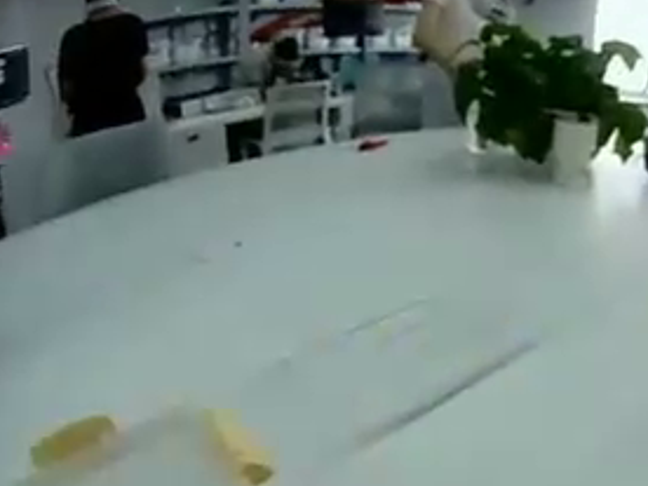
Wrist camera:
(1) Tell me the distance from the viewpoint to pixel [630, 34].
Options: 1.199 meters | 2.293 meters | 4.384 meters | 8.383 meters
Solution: 4.384 meters
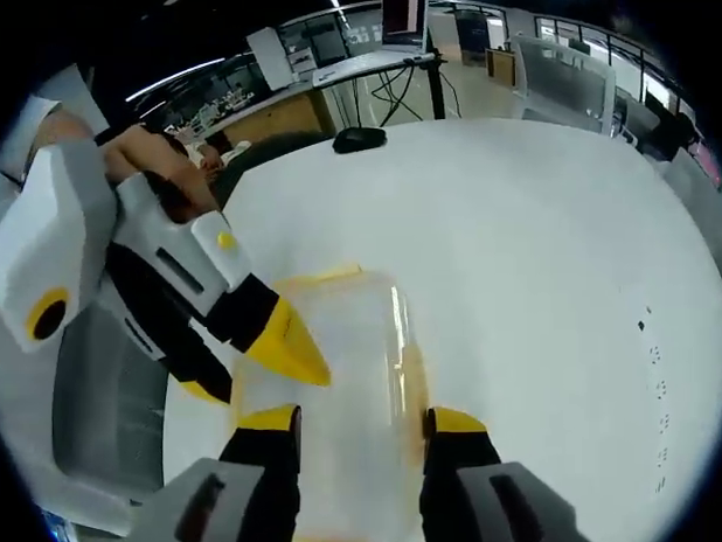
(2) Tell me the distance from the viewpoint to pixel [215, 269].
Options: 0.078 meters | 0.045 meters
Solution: 0.078 meters
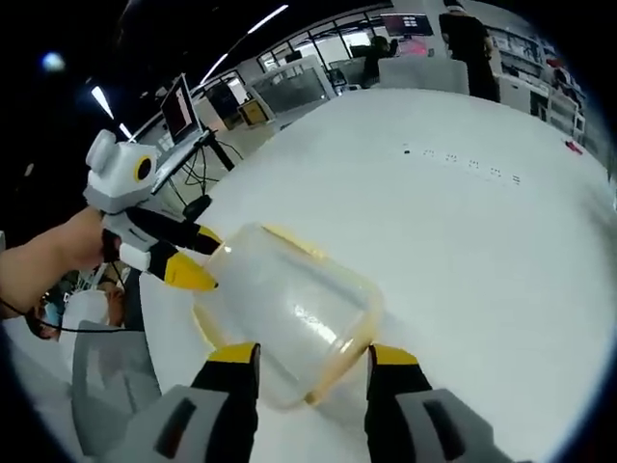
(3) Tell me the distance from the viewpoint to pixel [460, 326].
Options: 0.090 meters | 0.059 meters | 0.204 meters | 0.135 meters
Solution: 0.135 meters
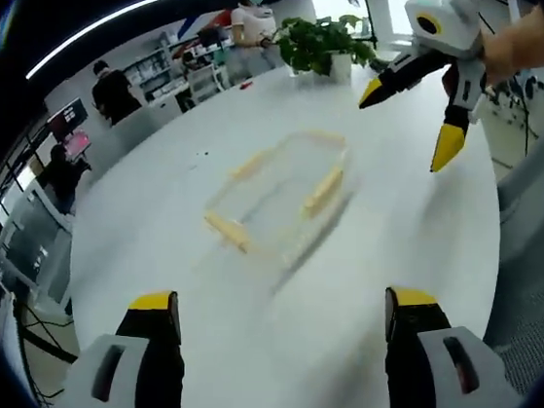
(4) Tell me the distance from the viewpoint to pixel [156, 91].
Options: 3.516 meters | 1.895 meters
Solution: 3.516 meters
